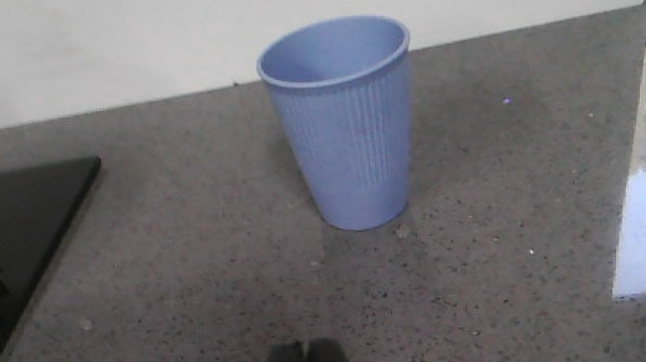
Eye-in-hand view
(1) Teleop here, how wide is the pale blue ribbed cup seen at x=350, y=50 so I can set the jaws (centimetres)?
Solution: 6.8cm
